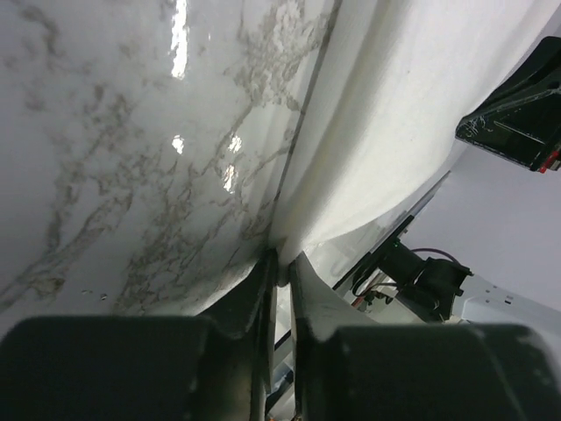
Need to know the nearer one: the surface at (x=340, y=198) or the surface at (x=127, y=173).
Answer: The surface at (x=127, y=173)
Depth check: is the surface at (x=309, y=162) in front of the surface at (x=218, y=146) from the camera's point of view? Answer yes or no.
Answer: No
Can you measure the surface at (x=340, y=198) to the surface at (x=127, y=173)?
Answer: Around 0.098 metres
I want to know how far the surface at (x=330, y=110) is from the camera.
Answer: Around 0.099 metres
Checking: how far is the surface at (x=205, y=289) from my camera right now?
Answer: Around 0.124 metres
